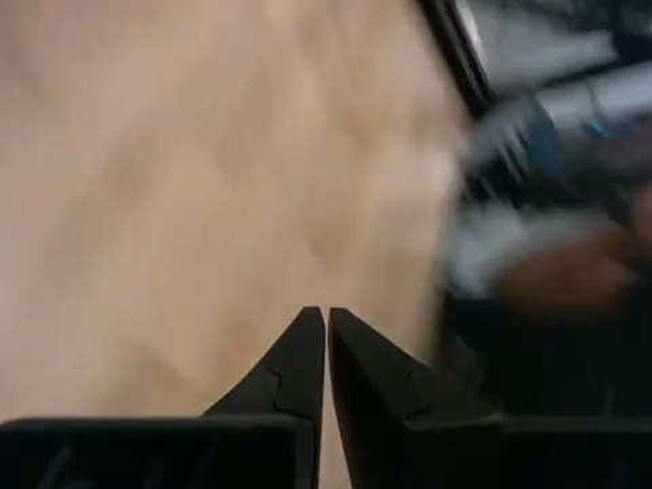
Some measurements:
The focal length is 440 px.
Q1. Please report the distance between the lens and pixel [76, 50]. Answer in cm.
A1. ~23.2 centimeters.

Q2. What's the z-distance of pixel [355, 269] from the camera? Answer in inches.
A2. ~16.5 inches.

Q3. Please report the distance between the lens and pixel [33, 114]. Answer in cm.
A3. ~21.0 centimeters.

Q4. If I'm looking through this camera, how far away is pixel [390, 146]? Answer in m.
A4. ~0.502 meters.

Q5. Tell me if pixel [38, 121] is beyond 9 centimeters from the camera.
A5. Yep.

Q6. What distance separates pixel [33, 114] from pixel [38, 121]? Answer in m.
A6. ~0.004 meters.

